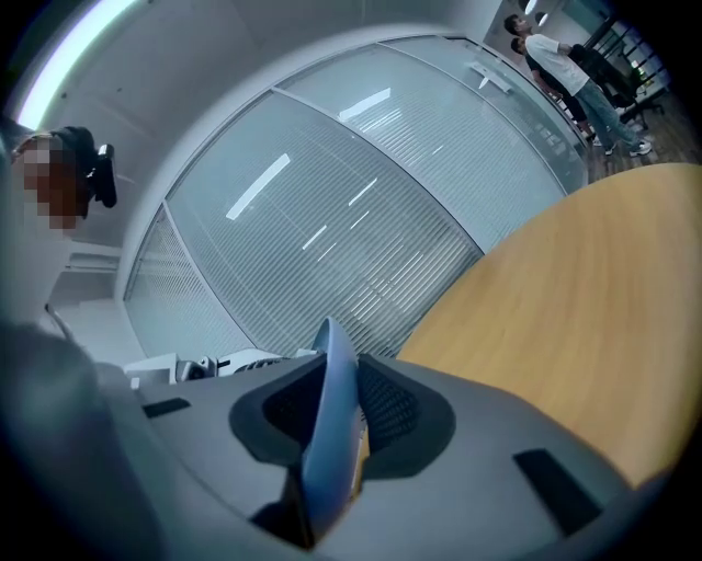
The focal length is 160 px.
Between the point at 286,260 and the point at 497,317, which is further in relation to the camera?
the point at 286,260

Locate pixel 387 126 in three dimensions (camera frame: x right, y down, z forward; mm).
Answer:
(197, -777, 682)

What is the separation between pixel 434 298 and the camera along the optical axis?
68.0 cm

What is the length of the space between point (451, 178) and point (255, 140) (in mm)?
1093

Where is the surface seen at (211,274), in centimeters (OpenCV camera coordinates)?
(-74.6, -0.1, 73.7)

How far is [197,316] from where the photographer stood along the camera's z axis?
744 mm

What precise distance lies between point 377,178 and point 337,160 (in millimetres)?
216

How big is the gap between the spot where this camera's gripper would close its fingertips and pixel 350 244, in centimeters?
61.9

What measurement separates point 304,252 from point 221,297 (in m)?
0.521

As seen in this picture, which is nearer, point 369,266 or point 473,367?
point 473,367

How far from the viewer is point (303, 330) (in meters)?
0.708

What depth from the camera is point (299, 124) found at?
71.0 cm

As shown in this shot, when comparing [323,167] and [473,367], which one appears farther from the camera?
[323,167]

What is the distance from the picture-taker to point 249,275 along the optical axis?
2.373 feet

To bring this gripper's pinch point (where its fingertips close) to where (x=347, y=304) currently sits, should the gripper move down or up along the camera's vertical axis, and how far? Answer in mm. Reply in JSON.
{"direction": "down", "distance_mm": 72}

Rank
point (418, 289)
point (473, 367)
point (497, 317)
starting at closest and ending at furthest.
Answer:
1. point (473, 367)
2. point (497, 317)
3. point (418, 289)

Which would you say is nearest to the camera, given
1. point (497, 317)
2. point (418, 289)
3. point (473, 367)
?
point (473, 367)

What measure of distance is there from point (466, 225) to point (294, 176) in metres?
0.843

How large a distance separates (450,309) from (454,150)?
82.1 centimetres

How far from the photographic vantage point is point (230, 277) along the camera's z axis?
2.393 ft

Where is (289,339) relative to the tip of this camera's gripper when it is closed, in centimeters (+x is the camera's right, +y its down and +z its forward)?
(-27.5, 24.6, 60.6)

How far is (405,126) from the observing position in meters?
0.678

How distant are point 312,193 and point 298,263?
0.330 metres

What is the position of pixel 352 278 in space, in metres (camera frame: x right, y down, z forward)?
(0.011, 0.017, 0.698)

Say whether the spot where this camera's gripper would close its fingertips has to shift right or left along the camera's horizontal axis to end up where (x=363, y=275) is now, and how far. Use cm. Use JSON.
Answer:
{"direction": "right", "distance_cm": 6.4}

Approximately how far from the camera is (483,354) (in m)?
0.275

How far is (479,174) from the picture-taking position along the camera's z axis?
660mm
